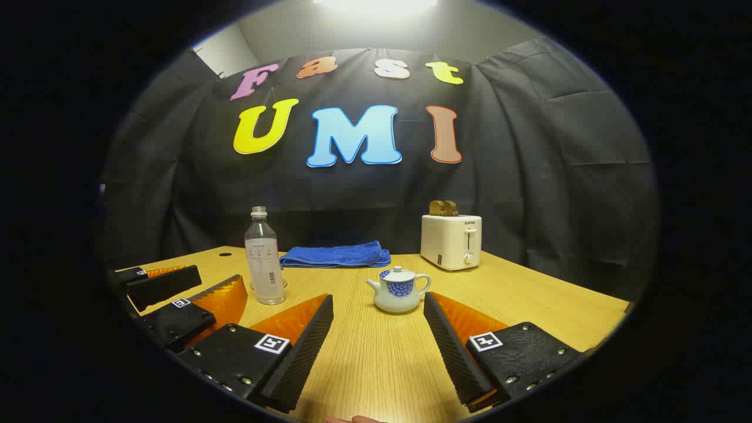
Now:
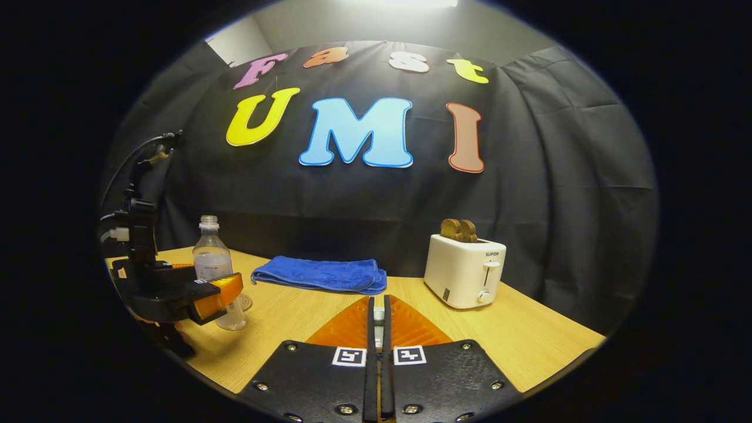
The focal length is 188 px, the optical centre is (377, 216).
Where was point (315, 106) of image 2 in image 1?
[314, 115]
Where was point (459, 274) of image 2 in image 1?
[446, 241]
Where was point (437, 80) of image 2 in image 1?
[418, 85]
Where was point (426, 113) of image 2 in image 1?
[410, 116]
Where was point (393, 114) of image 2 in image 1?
[382, 120]
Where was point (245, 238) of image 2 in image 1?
hidden
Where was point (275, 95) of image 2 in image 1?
[275, 106]
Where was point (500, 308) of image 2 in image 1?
[487, 269]
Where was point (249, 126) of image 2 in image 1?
[255, 135]
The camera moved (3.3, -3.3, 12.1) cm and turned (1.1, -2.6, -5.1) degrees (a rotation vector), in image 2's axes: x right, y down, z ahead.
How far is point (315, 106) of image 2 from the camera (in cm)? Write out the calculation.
Same point in image 1: (314, 115)
Lens distortion: too large to triangulate
Depth by eye ≈ 54.0 cm
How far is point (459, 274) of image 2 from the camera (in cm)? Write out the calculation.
Same point in image 1: (446, 241)
Lens distortion: too large to triangulate
Depth by eye ≈ 33.8 cm
